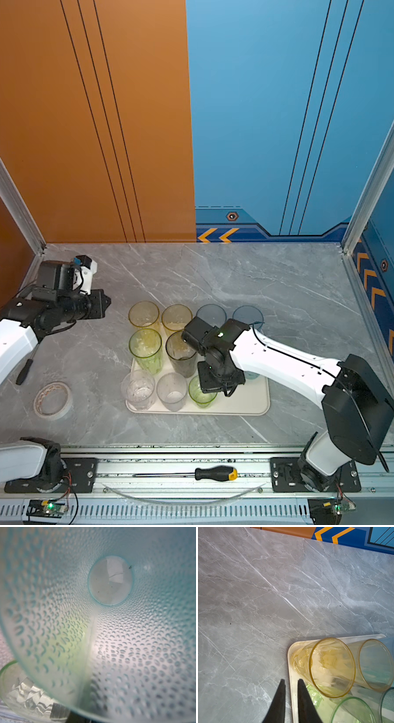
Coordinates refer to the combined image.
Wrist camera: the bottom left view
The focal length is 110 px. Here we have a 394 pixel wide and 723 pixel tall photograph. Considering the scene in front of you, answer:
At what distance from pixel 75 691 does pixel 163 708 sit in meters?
0.038

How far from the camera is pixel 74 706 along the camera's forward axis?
0.046 meters

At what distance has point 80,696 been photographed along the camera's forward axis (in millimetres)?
51

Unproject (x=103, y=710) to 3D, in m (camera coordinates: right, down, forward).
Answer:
(0.002, 0.035, 0.049)

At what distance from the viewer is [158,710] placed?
0.049m

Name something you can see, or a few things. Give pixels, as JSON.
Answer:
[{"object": "teal glass", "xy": [123, 645]}]

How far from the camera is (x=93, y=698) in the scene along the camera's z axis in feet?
0.175

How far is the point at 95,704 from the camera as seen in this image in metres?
0.051

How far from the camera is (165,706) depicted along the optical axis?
50 mm

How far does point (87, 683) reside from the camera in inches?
2.31

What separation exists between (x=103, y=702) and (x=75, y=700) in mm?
13

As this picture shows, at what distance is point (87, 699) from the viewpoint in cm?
5.2

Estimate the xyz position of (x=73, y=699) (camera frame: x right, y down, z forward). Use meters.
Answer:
(-0.011, 0.030, 0.048)
